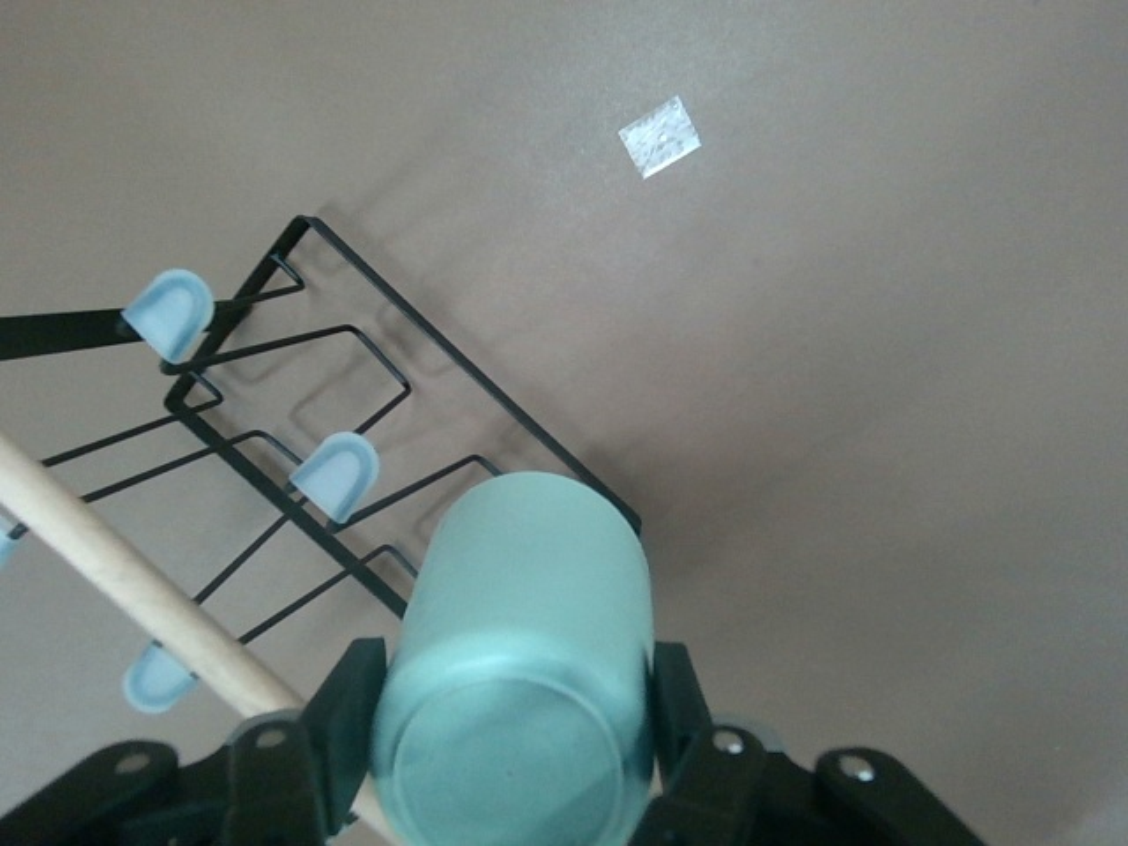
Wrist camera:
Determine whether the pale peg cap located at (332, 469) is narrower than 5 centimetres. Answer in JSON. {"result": true}
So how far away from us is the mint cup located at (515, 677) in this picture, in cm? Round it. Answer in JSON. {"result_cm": 13}
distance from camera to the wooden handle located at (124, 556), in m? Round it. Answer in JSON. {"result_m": 0.19}
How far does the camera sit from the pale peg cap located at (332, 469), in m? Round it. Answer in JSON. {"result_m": 0.20}
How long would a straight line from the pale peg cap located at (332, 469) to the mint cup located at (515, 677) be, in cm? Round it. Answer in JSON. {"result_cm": 10}
